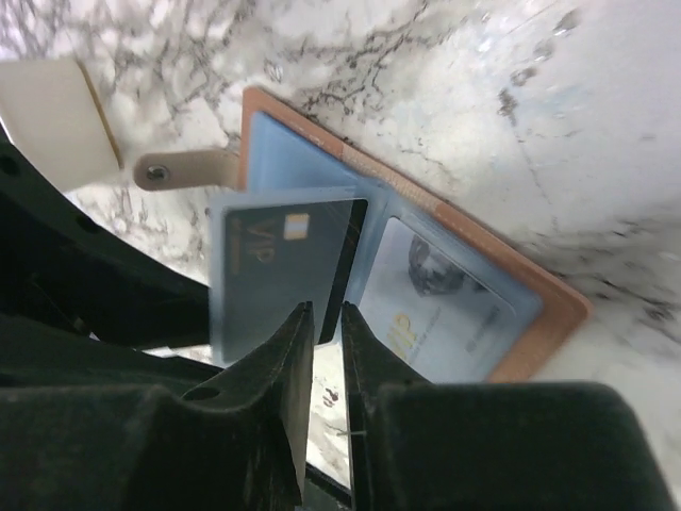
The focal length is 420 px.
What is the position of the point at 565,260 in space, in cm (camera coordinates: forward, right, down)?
(12.6, 6.7, 0.1)

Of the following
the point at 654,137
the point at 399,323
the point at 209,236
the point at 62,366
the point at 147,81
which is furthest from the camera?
the point at 209,236

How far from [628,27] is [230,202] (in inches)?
4.45

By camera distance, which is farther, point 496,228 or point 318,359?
point 318,359

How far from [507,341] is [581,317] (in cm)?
2.4

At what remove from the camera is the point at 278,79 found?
6.81 inches

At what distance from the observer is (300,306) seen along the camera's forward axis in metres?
0.142

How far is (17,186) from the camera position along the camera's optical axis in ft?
0.489

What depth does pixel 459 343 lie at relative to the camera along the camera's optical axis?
0.495ft

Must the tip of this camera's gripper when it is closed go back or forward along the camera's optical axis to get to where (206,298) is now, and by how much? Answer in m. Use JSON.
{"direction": "forward", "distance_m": 0.024}

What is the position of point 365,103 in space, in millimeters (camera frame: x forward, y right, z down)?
(150, 8, -56)

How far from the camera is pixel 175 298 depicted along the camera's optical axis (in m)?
0.172

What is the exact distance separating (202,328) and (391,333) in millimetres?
82

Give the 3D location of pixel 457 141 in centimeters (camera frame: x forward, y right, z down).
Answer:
(13.3, 3.6, -3.7)

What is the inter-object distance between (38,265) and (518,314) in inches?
6.94

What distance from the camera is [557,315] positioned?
5.07 inches

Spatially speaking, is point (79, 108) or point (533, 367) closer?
point (533, 367)

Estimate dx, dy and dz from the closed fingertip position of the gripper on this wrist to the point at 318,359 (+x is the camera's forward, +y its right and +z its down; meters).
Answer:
(0.101, -0.009, 0.041)

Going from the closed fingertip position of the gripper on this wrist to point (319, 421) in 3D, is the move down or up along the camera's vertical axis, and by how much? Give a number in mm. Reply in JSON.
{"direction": "down", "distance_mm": 92}

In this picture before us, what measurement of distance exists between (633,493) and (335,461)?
0.299m

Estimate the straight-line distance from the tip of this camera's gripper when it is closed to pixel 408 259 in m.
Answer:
0.035

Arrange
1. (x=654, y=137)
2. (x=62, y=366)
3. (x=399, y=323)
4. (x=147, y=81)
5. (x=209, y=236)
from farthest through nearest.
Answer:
(x=209, y=236)
(x=147, y=81)
(x=399, y=323)
(x=62, y=366)
(x=654, y=137)

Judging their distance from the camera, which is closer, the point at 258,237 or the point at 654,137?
the point at 654,137

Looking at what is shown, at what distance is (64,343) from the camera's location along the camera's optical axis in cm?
13.0

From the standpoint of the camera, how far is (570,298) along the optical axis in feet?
0.409

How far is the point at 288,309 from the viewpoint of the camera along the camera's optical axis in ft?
0.557
